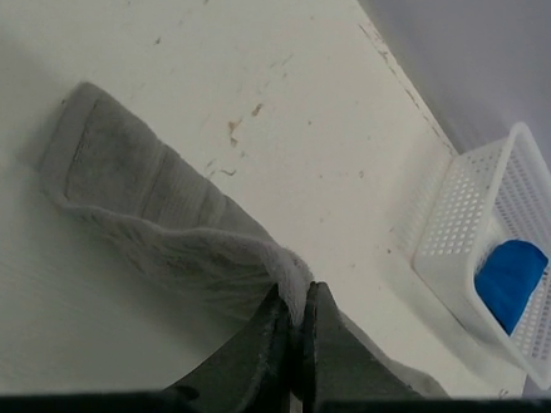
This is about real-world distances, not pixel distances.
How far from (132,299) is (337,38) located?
34.1cm

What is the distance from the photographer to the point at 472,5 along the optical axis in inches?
20.44

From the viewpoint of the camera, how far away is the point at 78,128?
0.347 m

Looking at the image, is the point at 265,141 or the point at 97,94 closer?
the point at 97,94

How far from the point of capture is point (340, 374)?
0.254 ft

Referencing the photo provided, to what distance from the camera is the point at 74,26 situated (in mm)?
354

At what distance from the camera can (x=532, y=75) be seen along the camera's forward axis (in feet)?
1.832

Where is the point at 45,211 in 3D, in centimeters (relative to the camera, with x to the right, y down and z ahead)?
(-15.2, 0.3, 34.4)

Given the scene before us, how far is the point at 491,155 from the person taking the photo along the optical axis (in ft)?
2.001

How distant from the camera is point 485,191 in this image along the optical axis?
57.9 cm

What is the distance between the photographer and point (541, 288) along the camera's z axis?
777mm

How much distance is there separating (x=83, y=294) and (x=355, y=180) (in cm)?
31.0

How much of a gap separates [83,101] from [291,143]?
201mm

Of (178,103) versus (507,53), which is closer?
(178,103)

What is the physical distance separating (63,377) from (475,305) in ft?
1.382

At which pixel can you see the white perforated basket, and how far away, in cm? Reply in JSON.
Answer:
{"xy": [454, 230], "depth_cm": 58.8}

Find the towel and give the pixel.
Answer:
[161, 219]

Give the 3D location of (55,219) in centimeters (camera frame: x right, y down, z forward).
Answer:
(-14.8, 0.8, 34.8)

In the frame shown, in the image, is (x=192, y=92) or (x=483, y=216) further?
(x=483, y=216)
